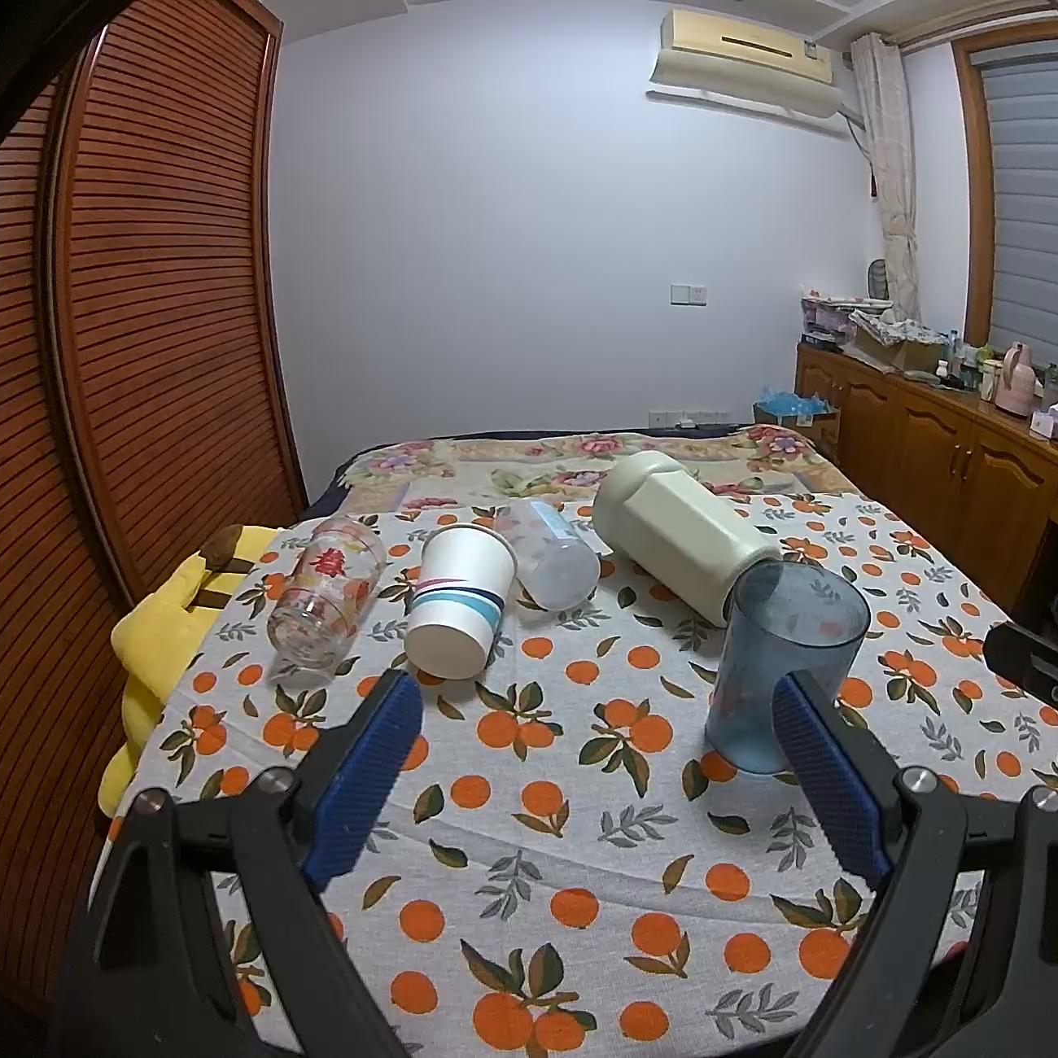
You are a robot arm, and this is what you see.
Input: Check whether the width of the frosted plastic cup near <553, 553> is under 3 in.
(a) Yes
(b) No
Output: a
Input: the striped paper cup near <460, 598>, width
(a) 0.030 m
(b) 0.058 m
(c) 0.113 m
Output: b
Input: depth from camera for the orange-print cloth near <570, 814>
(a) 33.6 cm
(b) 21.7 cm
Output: b
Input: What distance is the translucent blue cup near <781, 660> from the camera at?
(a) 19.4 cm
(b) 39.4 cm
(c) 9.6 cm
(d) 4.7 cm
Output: a
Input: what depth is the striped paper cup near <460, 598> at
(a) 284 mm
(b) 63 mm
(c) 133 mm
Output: a
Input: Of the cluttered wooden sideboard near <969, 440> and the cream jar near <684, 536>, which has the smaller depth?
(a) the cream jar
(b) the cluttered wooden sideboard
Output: a
